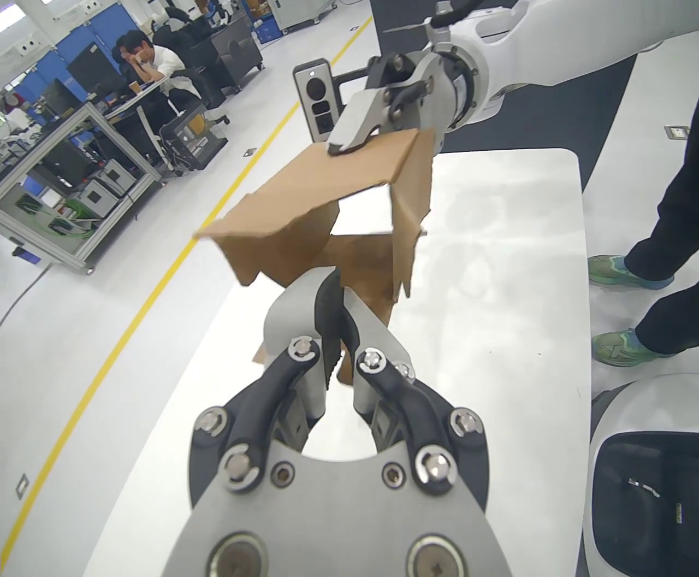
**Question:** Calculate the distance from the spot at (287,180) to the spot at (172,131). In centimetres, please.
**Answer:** As the crow flies, the spot at (287,180) to the spot at (172,131) is 287.2 centimetres.

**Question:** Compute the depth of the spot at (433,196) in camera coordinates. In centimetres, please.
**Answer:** The image puts the spot at (433,196) at a depth of 49.1 centimetres.

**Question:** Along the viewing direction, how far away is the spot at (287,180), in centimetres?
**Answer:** The spot at (287,180) sits 15.3 centimetres from the camera.

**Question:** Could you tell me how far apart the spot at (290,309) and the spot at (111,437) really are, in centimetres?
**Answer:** The distance separating the spot at (290,309) and the spot at (111,437) is roughly 182.3 centimetres.

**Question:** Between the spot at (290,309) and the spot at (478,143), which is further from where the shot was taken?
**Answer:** Between the spot at (478,143) and the spot at (290,309), the one lying at greater depth is the spot at (478,143).

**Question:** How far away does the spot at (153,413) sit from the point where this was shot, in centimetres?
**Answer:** The z-distance from the camera to the spot at (153,413) is 126.0 centimetres.

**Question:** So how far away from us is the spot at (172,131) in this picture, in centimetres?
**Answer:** From the viewpoint of this photo, the spot at (172,131) is 222.6 centimetres away.

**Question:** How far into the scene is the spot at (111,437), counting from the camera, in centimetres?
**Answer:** From the lens, the spot at (111,437) is about 126.9 centimetres away.

